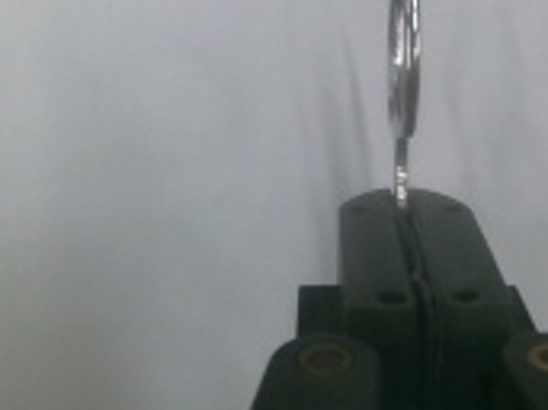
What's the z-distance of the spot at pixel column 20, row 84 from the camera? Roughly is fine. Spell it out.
Fifteen centimetres
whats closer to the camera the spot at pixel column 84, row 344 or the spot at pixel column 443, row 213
The spot at pixel column 443, row 213
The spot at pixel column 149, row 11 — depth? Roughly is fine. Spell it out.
Fifteen centimetres
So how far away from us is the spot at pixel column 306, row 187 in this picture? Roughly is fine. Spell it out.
Fourteen centimetres
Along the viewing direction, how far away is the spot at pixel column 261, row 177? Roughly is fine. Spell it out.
Fourteen centimetres
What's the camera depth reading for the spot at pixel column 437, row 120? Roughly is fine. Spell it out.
Fourteen centimetres
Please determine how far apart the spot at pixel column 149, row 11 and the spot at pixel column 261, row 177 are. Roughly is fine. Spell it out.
Five centimetres
